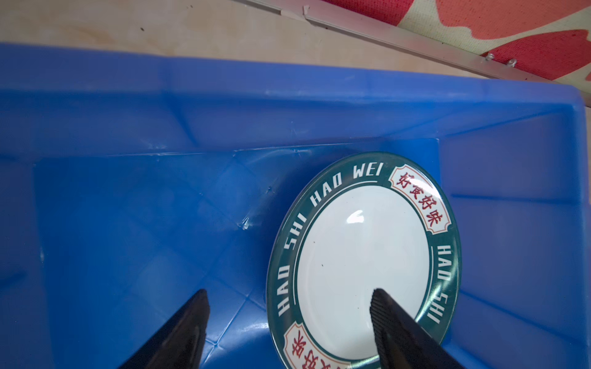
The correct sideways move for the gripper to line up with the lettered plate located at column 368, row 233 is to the right.
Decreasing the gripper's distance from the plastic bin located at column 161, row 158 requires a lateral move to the left.
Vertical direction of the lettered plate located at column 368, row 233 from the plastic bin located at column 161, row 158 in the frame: down
